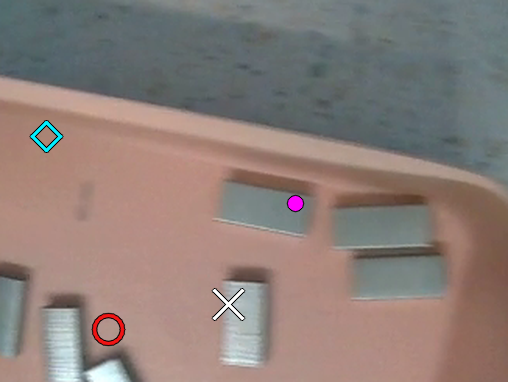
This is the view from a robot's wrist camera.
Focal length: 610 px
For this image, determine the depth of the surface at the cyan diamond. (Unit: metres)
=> 0.195 m
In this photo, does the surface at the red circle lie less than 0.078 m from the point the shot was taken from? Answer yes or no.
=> no
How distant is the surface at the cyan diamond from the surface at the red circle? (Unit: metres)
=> 0.065 m
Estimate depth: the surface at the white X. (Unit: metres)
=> 0.187 m
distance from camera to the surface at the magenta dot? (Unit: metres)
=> 0.182 m
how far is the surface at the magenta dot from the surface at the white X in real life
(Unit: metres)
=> 0.038 m
